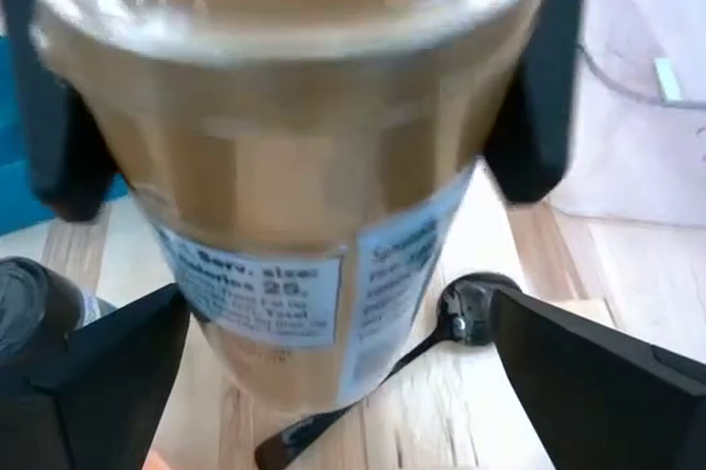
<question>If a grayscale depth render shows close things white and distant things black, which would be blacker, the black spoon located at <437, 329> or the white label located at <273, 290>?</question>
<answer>the black spoon</answer>
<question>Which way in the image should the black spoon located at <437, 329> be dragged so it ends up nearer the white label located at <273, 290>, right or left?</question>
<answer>left</answer>
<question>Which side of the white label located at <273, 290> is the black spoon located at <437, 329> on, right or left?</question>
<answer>right</answer>
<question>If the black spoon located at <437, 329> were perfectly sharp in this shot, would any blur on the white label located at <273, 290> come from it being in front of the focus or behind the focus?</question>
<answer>in front of the focus</answer>
